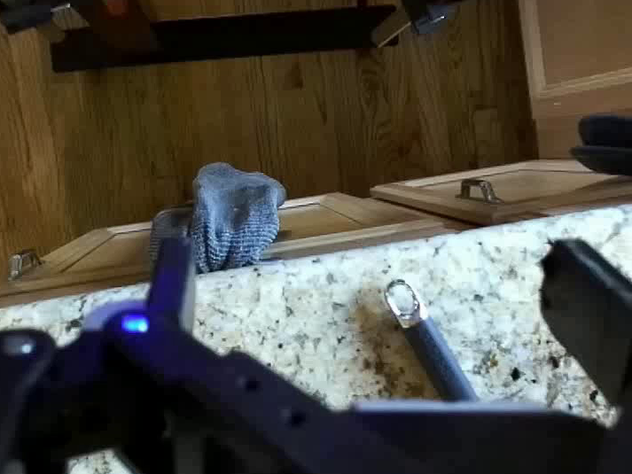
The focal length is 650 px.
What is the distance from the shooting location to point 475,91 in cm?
135.9

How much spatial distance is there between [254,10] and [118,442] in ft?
4.033

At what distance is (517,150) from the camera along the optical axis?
1384 mm

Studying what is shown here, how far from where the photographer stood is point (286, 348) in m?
0.435

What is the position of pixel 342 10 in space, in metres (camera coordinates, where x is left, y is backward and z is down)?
(-0.050, -1.257, -0.441)

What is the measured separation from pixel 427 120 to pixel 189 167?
49.7 cm

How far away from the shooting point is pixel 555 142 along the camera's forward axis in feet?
4.042

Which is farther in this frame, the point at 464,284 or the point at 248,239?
the point at 248,239

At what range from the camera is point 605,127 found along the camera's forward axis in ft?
2.514

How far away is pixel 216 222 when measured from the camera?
1.763ft

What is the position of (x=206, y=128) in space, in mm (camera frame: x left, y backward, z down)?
(221, -1290, -219)

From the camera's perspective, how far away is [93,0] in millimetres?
527

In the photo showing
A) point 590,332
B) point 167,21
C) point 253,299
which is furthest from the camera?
point 167,21

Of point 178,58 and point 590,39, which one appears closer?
point 590,39

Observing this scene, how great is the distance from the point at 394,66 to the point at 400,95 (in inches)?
2.31

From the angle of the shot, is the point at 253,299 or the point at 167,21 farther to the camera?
the point at 167,21

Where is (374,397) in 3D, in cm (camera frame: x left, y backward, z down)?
(-3.8, -44.8, 10.8)

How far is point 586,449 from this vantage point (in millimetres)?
94

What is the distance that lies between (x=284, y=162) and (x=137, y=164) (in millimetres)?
298

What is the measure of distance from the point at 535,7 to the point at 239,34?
1.777 feet

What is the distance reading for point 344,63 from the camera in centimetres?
131.4

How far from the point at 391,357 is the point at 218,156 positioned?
3.022 feet

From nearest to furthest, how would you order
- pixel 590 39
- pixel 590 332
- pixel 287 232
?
pixel 590 332, pixel 287 232, pixel 590 39
